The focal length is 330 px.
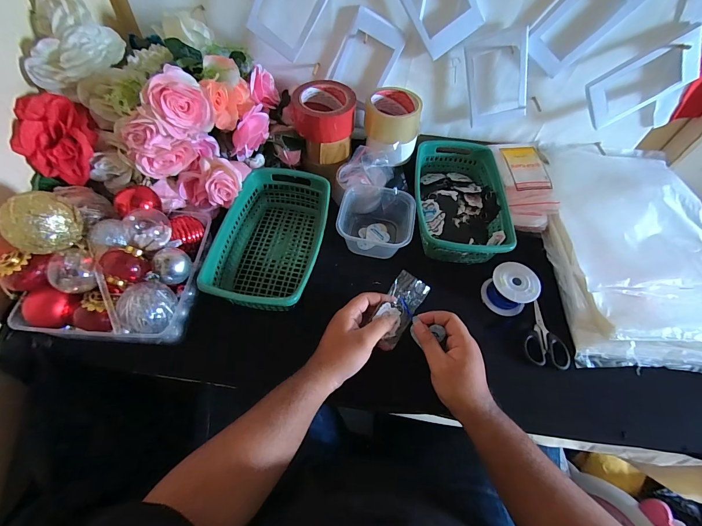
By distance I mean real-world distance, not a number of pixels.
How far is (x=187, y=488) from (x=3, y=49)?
56.3cm

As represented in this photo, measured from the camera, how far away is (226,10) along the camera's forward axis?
1.734 feet

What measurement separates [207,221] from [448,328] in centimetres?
38.0

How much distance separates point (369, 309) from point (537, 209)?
0.374 metres

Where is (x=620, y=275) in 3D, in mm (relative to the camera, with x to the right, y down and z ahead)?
(387, 18, 471)

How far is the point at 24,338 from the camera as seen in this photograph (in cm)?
44.1

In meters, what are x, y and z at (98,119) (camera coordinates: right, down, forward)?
(-0.359, -0.203, 0.464)

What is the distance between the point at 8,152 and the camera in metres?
0.437

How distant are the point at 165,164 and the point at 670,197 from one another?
0.758 metres

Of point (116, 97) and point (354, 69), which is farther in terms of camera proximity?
point (354, 69)

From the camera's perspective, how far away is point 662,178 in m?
0.536

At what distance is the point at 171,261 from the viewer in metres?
0.422

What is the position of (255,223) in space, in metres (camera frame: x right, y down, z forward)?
(-0.168, -0.069, 0.578)

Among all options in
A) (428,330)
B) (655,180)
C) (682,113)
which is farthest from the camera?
(682,113)

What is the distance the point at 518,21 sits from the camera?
19.46 inches

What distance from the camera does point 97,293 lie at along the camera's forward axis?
1.361 feet

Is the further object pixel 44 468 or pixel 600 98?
pixel 600 98

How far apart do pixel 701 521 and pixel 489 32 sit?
1.025m

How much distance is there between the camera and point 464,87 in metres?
0.568

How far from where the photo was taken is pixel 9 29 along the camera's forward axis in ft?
1.338

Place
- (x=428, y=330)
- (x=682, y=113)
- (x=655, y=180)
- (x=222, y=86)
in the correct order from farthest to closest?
(x=682, y=113), (x=655, y=180), (x=222, y=86), (x=428, y=330)

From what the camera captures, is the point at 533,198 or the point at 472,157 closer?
the point at 533,198

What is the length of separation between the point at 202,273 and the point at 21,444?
14.75 inches
